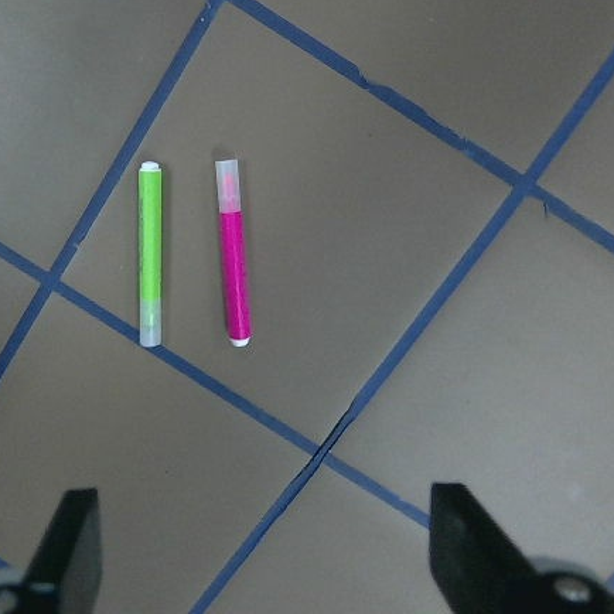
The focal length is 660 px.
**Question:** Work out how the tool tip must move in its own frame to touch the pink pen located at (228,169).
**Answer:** left 0.3 cm, then up 9.7 cm, then forward 30.2 cm

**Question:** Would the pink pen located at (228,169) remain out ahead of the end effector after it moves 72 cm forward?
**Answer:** no

